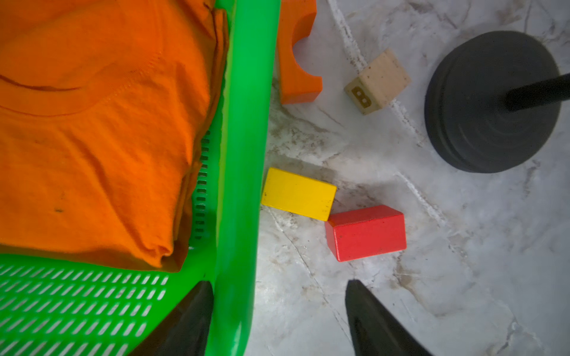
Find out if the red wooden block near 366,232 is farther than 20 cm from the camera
no
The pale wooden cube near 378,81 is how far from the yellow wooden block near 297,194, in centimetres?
Looks like 10 cm.
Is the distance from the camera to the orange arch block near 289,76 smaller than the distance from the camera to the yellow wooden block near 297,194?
yes
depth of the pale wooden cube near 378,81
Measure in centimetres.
About 15 cm from the camera.
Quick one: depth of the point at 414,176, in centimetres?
Somewhere near 18 cm.
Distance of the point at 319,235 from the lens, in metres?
Around 0.19 m.
